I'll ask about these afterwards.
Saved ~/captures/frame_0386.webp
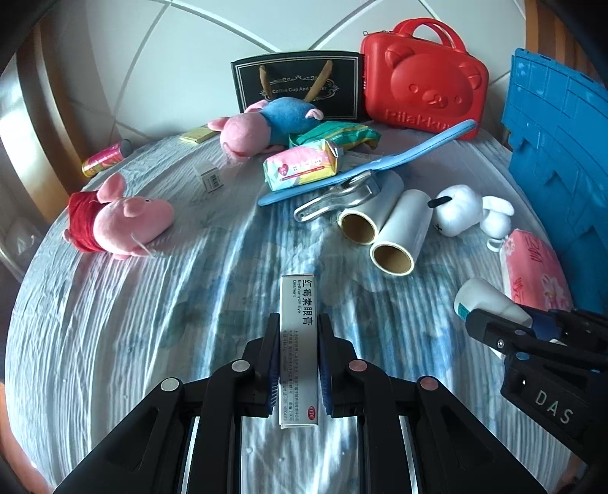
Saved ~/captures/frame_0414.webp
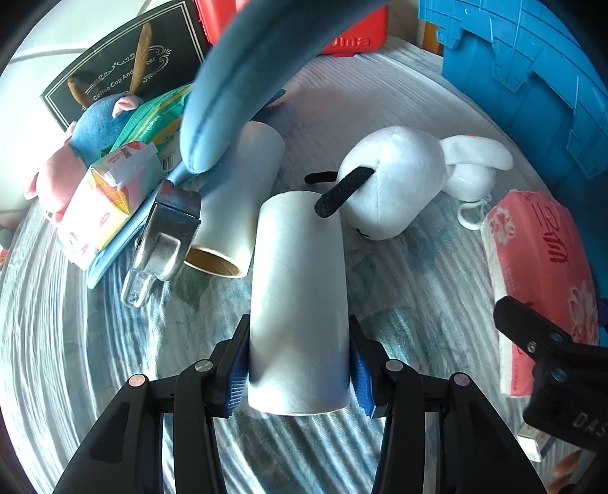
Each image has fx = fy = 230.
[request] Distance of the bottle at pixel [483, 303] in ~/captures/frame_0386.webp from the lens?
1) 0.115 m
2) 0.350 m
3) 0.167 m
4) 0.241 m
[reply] 1
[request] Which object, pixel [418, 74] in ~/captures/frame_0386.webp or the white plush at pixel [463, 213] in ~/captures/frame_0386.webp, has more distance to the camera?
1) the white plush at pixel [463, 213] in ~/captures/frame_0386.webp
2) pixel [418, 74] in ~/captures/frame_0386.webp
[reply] 2
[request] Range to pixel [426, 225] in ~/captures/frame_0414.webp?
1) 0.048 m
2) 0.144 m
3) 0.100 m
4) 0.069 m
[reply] 2
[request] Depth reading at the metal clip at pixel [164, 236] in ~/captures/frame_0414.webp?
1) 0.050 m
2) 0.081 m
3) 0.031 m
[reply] 2
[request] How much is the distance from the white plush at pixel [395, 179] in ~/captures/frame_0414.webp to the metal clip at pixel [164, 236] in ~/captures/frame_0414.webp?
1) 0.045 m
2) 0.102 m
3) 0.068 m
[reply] 2
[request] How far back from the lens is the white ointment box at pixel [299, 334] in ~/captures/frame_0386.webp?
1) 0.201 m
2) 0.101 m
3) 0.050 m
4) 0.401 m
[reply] 2
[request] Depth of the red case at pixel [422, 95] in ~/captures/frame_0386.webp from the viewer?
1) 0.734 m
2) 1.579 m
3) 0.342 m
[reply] 3
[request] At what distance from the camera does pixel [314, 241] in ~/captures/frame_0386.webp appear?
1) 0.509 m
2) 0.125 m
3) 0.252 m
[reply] 3
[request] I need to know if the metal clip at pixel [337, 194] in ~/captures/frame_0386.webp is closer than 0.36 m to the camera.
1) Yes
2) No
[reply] 1
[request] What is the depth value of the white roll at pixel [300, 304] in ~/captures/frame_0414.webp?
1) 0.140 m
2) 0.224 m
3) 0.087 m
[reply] 3
